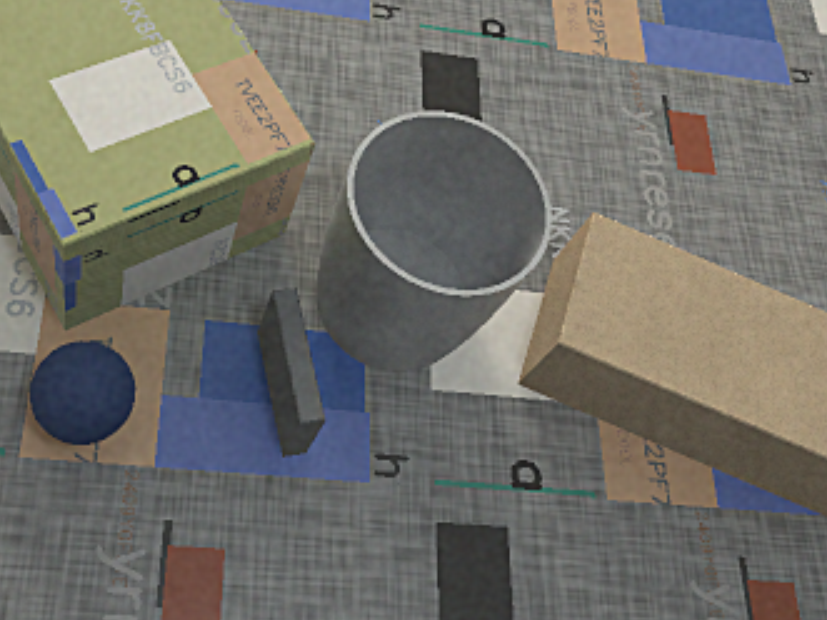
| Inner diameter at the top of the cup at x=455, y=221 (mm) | 82 mm |
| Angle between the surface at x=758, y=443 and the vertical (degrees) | 1 degree |
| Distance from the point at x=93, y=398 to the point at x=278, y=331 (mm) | 81 mm |
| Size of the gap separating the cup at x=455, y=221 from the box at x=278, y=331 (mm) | 16 mm |
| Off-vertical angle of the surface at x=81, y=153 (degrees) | 90 degrees |
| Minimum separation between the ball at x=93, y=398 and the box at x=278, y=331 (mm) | 61 mm |
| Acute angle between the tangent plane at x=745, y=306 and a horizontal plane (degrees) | 0 degrees |
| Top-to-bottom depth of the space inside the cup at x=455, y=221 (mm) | 92 mm |
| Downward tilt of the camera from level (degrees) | 61 degrees |
